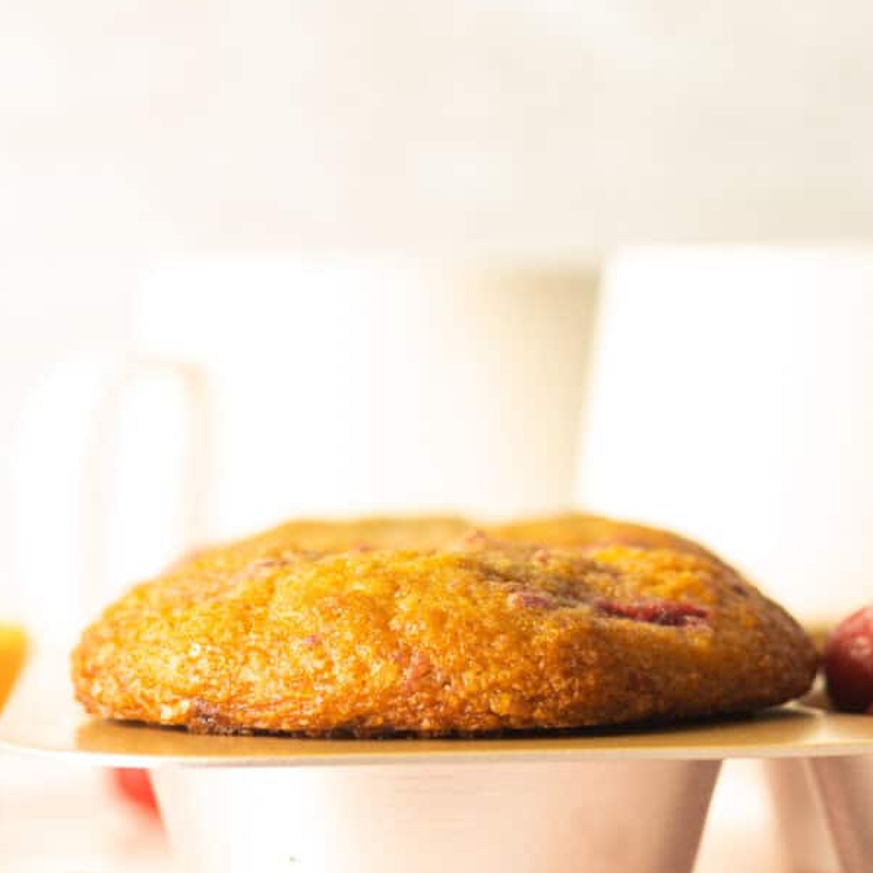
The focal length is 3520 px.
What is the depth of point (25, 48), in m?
0.92
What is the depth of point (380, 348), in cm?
67.7
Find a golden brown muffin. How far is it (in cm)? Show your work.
Pixel: (437, 636)
Endpoints: (79, 648), (803, 636)
Apparent span = √((803 − 79)² + (648 − 636)²) = 724 px
Real span ≈ 8.9 cm
Depth = focal length × real span ÷ apparent span = 3520 × 8.9 ÷ 724 = 43.3 cm
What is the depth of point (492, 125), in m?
0.92
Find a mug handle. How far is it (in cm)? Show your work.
Pixel: (107, 484)
Endpoints: (47, 645), (152, 358)
Apparent span = √((152 − 47)² + (645 − 358)²) = 306 px
Real span ≈ 5.4 cm
Depth = focal length × real span ÷ apparent span = 3520 × 5.4 ÷ 306 = 62.1 cm
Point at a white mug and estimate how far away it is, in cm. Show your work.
Pixel: (296, 414)
Endpoints: (18, 490), (592, 328)
Apparent span = √((592 − 18)² + (490 − 328)²) = 596 px
Real span ≈ 11.5 cm
Depth = focal length × real span ÷ apparent span = 3520 × 11.5 ÷ 596 = 67.9 cm
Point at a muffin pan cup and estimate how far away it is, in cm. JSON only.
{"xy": [448, 867], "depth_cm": 42.5}
